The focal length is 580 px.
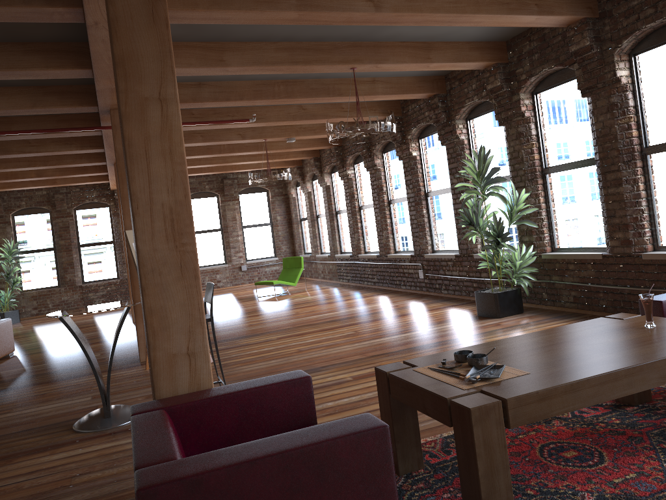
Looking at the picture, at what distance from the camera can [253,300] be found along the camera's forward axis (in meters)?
12.5

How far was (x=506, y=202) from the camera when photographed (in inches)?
270

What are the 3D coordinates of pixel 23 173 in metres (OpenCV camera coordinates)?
(-6.37, -1.03, 11.87)

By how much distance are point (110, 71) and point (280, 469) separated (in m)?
4.73

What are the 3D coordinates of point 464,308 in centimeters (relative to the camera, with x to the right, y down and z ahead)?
(182, 118, 799)

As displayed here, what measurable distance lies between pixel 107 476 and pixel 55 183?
11.4m

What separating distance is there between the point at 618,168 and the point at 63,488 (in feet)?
18.4

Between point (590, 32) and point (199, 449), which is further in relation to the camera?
point (590, 32)

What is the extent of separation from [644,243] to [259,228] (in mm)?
12495

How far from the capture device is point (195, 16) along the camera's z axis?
15.1 ft

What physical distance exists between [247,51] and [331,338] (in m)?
3.45

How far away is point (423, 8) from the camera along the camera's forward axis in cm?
517

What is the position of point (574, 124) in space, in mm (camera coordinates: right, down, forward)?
(2796, -1148, 6667)

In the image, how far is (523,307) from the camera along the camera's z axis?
7.46m

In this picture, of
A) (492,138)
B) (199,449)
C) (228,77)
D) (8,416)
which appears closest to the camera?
(199,449)

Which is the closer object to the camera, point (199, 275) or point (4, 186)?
point (199, 275)

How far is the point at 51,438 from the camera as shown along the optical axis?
436 cm

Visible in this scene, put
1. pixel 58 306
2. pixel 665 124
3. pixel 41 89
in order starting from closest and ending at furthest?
pixel 665 124
pixel 41 89
pixel 58 306

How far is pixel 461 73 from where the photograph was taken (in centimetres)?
823

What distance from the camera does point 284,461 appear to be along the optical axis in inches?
74.8

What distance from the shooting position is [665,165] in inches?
221

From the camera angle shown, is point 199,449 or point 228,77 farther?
point 228,77

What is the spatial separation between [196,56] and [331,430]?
4.78m
